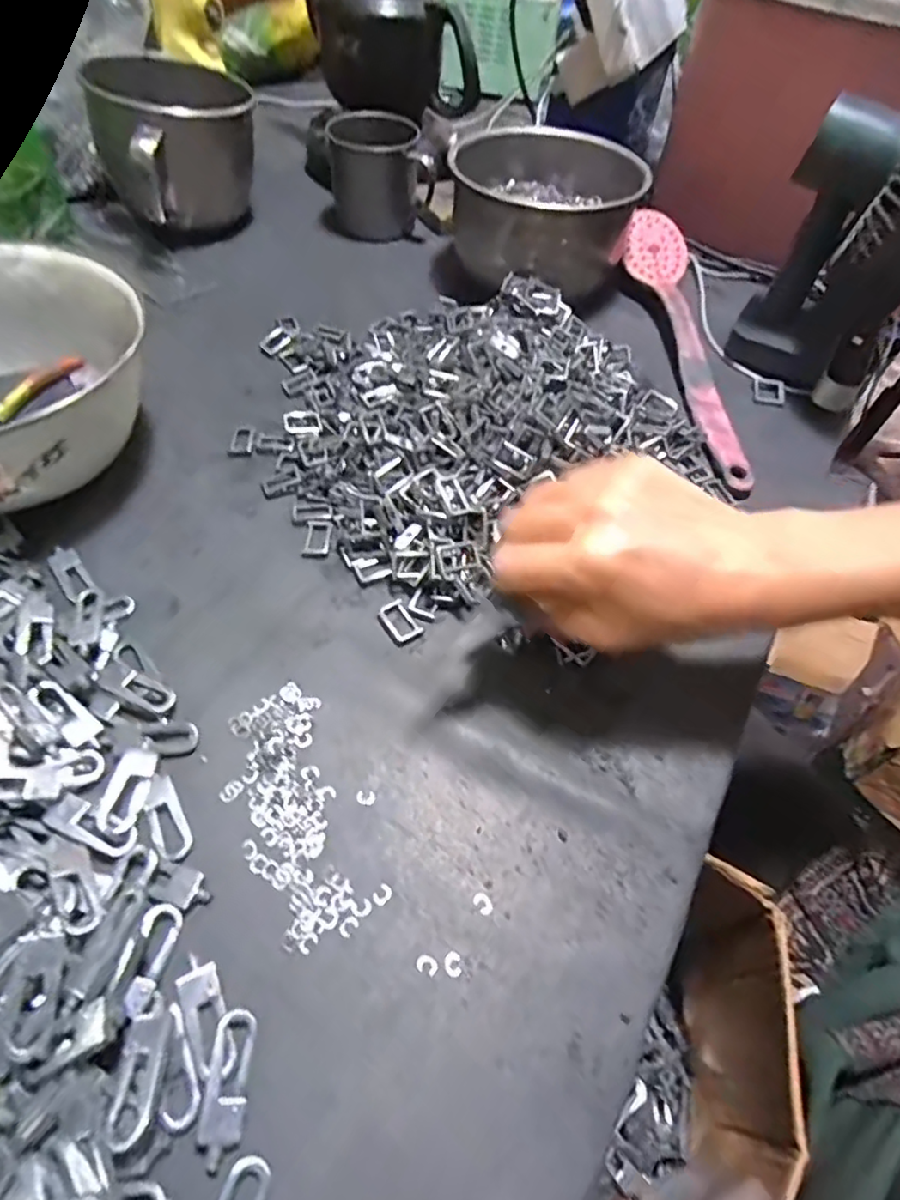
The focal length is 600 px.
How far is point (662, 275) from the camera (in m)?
0.468
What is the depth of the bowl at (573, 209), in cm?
53.4
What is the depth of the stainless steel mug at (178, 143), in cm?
54.1
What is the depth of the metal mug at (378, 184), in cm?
58.8
